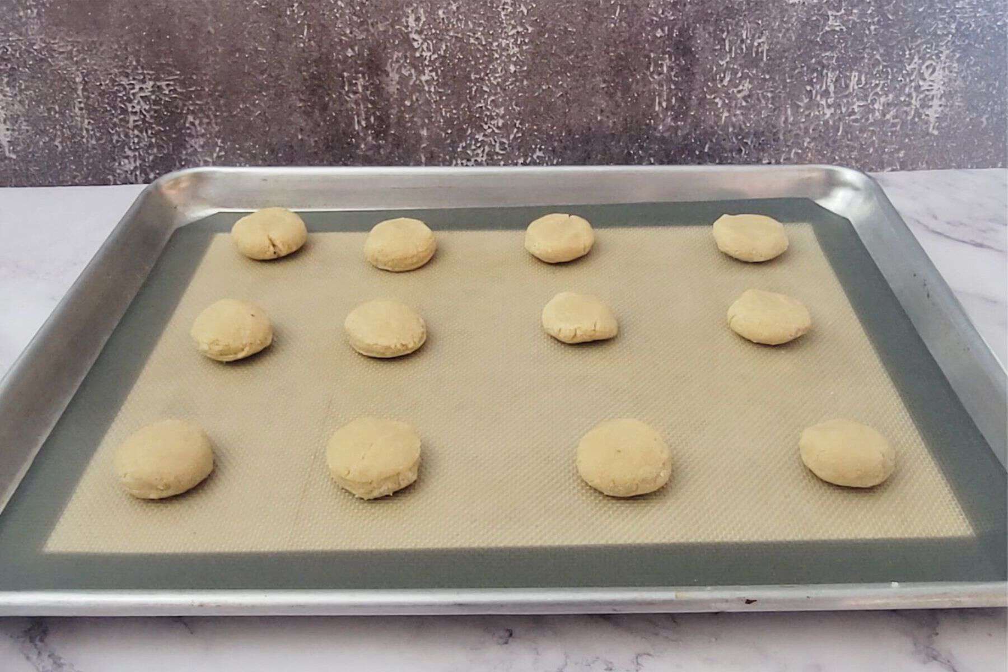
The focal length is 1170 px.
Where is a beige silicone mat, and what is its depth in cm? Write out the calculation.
Location: (517, 407)
Opposite edges: (115, 421), (898, 400)
Size in pixels = sqrt((898 - 115)^2 + (421 - 400)^2) = 783 px
Real size ≈ 36.4 cm
Distance = focal length * real size / size in pixels = 1170 * 36.4 / 783 = 54.4 cm
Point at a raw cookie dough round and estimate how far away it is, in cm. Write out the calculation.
Location: (163, 460)
Opposite edges: (116, 474), (211, 446)
Size in pixels = sqrt((211 - 116)^2 + (474 - 446)^2) = 99 px
Real size ≈ 4.2 cm
Distance = focal length * real size / size in pixels = 1170 * 4.2 / 99 = 49.6 cm
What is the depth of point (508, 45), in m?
0.660
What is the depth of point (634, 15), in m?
0.647
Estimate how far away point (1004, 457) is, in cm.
51.0
